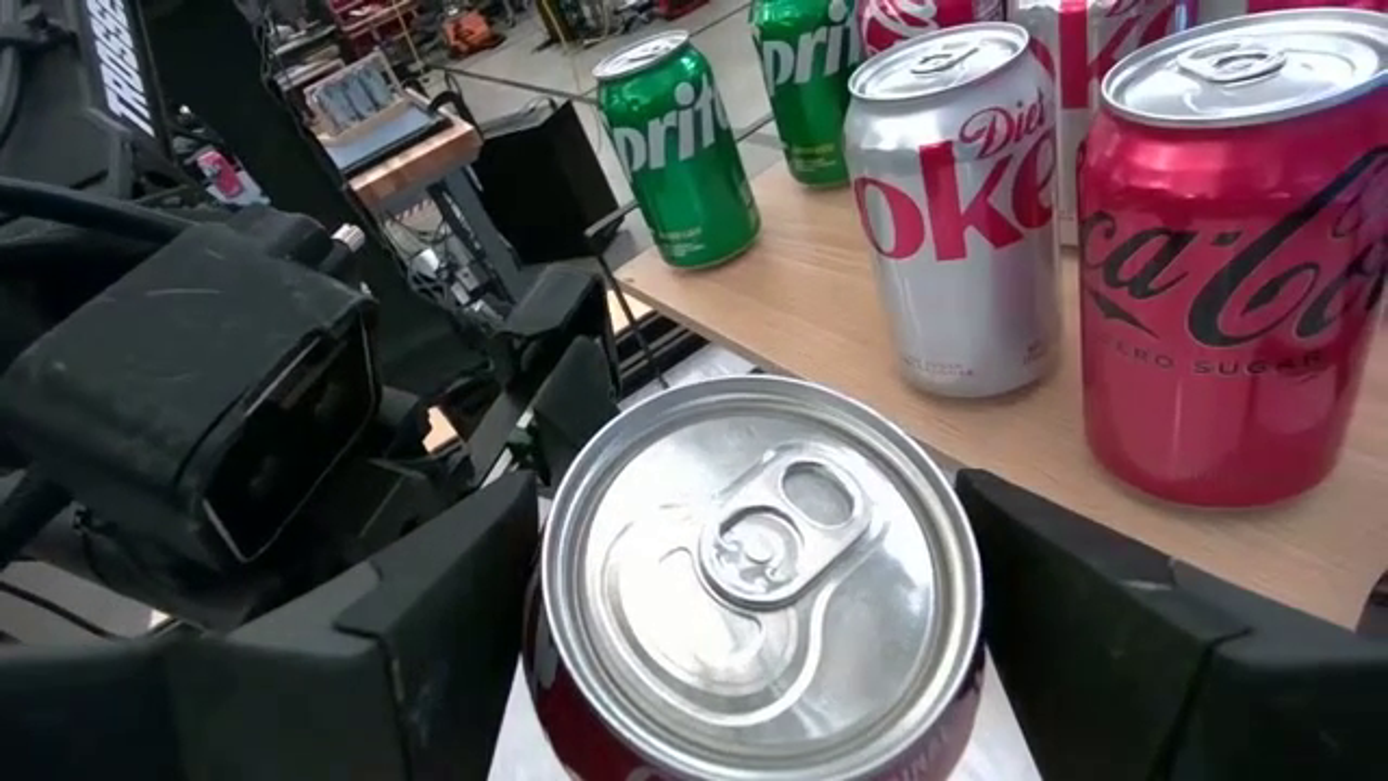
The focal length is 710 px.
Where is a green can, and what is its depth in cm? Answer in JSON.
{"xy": [658, 94], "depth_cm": 36.1}
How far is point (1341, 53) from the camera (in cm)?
14.2
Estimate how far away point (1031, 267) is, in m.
0.233
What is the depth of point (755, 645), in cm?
8.1
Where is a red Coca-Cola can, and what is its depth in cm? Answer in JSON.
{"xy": [1237, 148], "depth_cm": 14.3}
